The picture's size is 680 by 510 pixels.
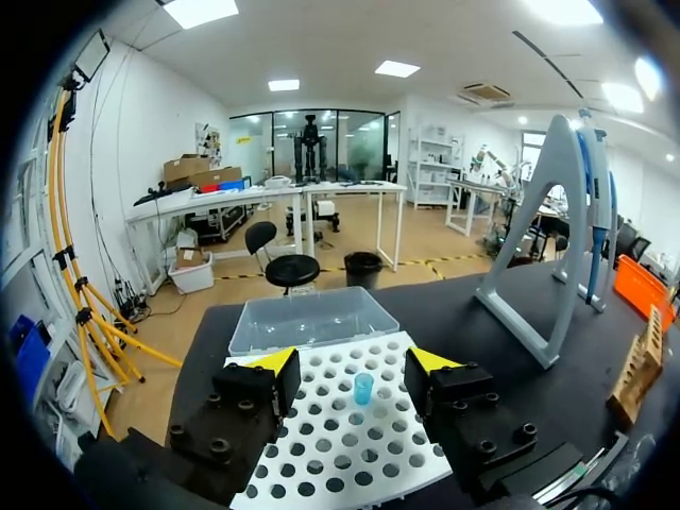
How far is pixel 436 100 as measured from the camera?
11.973ft

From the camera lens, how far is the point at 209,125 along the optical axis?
3.042m

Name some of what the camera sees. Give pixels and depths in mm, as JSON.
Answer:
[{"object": "white tip box", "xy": [340, 436], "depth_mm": 86}]

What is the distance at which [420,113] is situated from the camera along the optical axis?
148.90 inches

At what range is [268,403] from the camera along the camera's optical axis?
7.0 centimetres

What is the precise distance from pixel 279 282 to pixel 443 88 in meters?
4.511

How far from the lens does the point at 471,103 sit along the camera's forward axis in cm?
341.2

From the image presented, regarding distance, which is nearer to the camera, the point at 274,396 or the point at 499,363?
the point at 274,396

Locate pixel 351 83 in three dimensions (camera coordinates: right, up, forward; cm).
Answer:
(-0.6, 365.1, 341.4)

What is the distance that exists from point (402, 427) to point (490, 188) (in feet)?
11.490

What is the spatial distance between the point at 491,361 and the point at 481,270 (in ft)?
7.193

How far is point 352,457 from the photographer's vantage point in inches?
2.97

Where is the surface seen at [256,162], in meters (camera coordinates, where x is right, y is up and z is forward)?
(-2.332, 2.566, 4.786)

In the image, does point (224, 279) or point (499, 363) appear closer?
point (499, 363)

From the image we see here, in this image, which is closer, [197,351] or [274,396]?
[274,396]

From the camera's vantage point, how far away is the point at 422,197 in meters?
4.350

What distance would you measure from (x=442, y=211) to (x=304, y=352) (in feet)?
15.403

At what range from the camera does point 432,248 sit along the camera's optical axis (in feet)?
8.234
